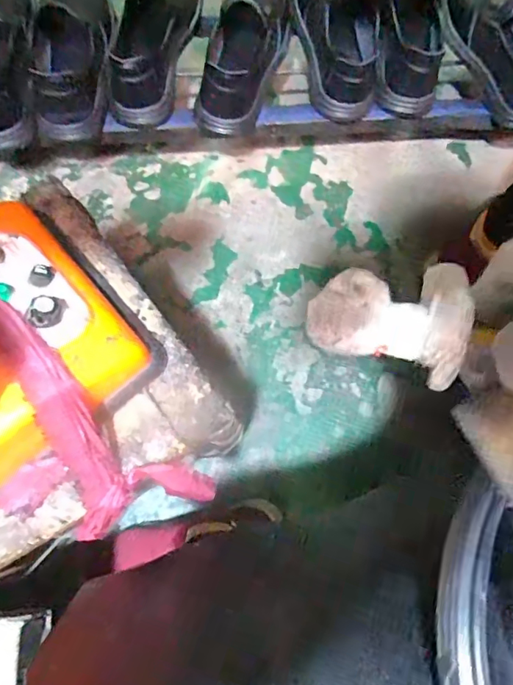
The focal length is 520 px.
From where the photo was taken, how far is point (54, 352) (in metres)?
0.36

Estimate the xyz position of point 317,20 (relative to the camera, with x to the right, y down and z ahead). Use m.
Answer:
(0.085, -0.451, 0.736)

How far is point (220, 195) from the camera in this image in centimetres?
84.1

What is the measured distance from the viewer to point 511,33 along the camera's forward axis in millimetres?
740

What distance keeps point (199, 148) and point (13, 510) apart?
656mm

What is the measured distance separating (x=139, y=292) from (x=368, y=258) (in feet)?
1.50

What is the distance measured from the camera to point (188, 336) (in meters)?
0.76

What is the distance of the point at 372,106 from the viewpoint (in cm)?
75.1

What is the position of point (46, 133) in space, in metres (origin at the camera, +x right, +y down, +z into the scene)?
(-0.281, -0.279, 0.699)

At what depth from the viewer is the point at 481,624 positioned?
0.688 ft

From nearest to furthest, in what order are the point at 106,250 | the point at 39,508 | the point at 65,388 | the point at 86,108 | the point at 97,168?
the point at 65,388, the point at 39,508, the point at 106,250, the point at 86,108, the point at 97,168

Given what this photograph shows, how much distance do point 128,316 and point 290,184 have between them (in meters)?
0.51

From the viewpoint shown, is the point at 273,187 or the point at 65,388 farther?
the point at 273,187

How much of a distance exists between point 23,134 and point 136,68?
173 millimetres

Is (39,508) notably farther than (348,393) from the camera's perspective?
No

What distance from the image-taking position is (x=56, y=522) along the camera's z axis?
0.41m

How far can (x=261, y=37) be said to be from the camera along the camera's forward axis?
75.0cm

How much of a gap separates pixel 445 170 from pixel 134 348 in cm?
68.1

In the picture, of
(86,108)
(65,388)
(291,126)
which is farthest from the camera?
(291,126)

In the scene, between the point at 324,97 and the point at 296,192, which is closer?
the point at 324,97

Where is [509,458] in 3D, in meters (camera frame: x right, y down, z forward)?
(0.089, 0.041, 0.184)

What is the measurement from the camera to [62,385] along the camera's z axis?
0.35 m

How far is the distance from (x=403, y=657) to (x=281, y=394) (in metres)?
0.44
